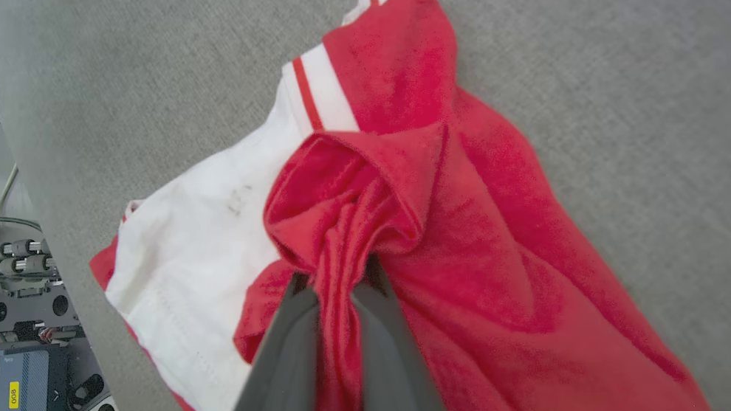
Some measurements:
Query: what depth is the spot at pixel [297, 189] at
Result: Roughly 107 millimeters.
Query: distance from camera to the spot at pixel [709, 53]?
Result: Roughly 130 millimeters.
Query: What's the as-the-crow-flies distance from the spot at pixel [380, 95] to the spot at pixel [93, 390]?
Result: Roughly 512 millimeters.
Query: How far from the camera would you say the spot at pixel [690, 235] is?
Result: Roughly 118 millimeters.
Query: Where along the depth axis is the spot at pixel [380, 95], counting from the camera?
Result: Roughly 120 millimeters.
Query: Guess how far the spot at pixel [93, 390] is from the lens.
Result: Roughly 398 millimeters.
